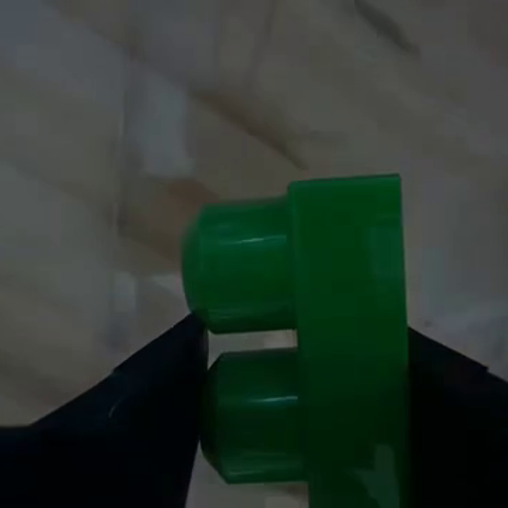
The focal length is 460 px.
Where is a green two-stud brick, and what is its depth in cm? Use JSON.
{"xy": [346, 332], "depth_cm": 8.0}
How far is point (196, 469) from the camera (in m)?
0.182
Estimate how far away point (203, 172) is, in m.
0.156
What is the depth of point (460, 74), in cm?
15.1
